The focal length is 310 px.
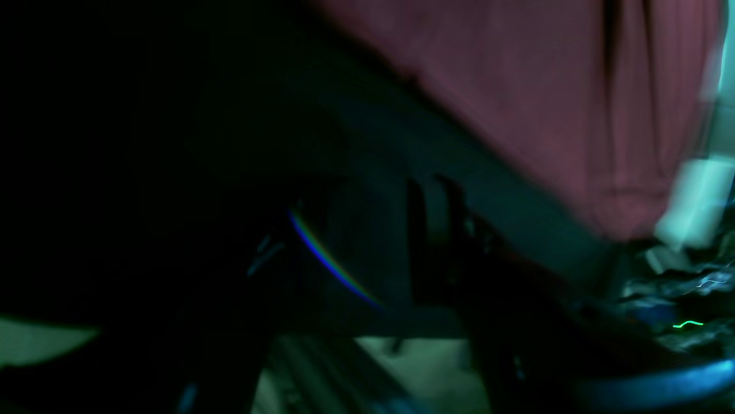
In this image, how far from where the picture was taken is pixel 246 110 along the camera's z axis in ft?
0.323

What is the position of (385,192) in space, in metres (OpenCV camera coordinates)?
(0.006, -0.008, 0.139)

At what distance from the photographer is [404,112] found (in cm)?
13.2

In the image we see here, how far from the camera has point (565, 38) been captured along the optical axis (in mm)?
181

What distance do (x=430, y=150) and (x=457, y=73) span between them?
0.036 meters

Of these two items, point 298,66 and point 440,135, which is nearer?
point 298,66

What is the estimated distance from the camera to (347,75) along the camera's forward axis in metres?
0.114

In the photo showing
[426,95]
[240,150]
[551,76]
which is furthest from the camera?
[551,76]

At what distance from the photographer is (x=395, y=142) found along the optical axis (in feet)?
0.438

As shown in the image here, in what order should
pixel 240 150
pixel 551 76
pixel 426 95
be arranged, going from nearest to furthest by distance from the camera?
pixel 240 150
pixel 426 95
pixel 551 76

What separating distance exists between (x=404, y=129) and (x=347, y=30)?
0.044 meters

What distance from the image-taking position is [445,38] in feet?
0.436

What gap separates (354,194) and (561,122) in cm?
15.5

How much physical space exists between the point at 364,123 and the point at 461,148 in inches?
2.32

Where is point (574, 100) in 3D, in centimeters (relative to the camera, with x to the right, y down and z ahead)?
(13.3, -7.2, 20.4)

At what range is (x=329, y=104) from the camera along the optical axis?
0.371 ft

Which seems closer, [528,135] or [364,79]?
[364,79]

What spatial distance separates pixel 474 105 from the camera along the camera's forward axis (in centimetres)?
15.4

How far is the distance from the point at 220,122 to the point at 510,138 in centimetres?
15.0

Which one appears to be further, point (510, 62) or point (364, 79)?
point (510, 62)

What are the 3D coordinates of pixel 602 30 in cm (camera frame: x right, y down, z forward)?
(15.1, -11.8, 20.3)

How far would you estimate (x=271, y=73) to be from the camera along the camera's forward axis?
0.328 feet
